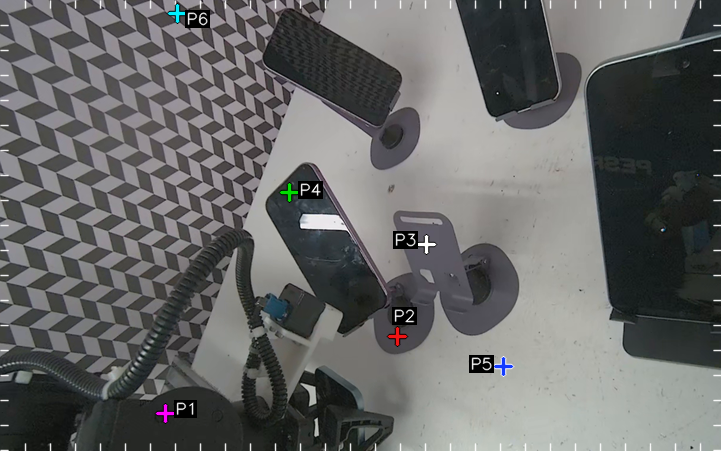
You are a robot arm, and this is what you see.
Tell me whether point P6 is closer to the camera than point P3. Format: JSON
{"result": false}
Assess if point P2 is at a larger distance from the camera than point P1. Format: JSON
{"result": true}
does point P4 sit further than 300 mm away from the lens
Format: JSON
{"result": true}
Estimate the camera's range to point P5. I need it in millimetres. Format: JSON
{"result_mm": 328}
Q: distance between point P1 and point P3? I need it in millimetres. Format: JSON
{"result_mm": 204}
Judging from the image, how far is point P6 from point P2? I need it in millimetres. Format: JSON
{"result_mm": 592}
